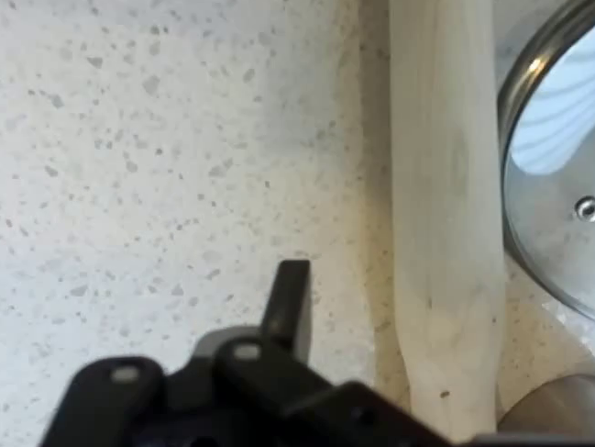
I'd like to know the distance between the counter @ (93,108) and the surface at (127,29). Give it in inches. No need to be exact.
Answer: 1
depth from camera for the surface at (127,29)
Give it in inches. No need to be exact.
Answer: 8
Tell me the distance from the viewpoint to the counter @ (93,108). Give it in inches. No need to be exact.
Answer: 8
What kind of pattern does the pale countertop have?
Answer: It is speckled with small grey and brownish flecks.
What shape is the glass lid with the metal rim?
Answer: It looks round, though only part of it is in view.
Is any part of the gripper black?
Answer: Yes, it is.
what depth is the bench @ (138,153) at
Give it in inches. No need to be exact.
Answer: 8
